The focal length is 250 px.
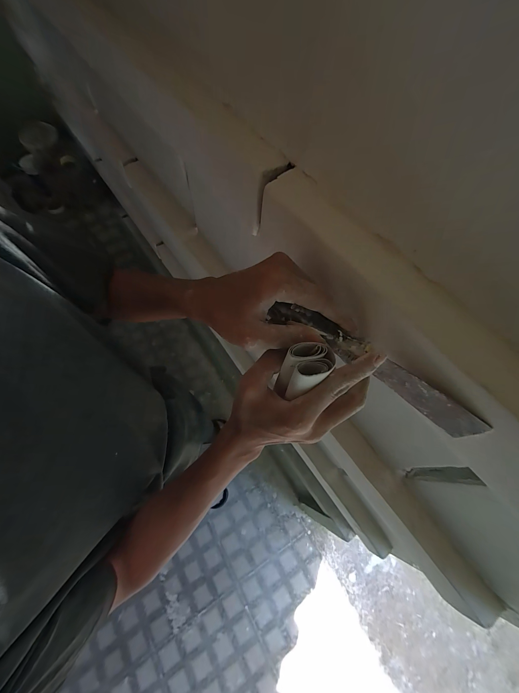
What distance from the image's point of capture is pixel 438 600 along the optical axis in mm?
1183

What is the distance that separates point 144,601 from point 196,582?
0.22 m

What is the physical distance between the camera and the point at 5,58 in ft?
3.59

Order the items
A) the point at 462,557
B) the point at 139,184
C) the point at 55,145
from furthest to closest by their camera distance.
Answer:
the point at 55,145 > the point at 139,184 > the point at 462,557

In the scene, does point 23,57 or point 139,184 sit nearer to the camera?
point 139,184

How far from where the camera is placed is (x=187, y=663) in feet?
3.43

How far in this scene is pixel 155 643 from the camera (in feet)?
3.53

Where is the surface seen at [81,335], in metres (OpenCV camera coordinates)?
(-0.176, -0.010, 0.250)

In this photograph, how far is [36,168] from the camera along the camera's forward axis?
1206 millimetres

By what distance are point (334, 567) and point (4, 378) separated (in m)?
1.56

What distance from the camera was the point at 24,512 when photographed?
177 millimetres

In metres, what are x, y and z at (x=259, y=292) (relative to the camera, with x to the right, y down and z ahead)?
(0.000, -0.043, 0.201)

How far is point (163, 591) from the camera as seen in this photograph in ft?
3.74

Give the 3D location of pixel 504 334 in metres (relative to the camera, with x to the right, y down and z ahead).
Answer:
(0.162, -0.008, 0.168)

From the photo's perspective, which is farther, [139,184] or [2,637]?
[139,184]

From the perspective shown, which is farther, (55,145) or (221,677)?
(55,145)

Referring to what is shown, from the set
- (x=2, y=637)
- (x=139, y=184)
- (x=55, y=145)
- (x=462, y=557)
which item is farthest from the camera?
(x=55, y=145)

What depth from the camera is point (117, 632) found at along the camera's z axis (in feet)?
3.52

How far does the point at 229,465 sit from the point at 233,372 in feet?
2.71

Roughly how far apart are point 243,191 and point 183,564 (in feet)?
5.03

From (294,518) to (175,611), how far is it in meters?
0.64

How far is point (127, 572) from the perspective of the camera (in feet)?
0.97

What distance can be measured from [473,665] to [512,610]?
4.544 ft
